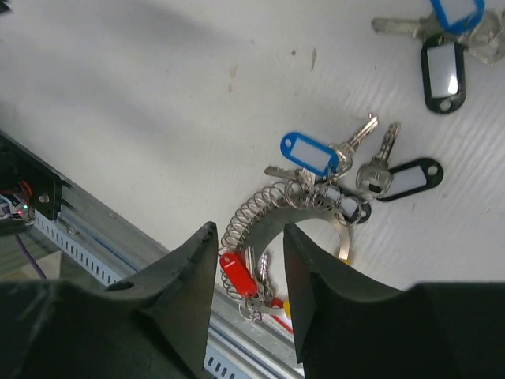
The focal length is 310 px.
Out of the blue-tagged key at [301, 149] and the red key at [233, 268], which is closer to where the gripper's fingertips are?
the blue-tagged key
If the goal is alignment with the silver key at [374, 179], is the correct sideways move for the gripper right or left?
right
Which direction on screen, down or up, brings the silver key at [374, 179] to the red key at [233, 268]?
down
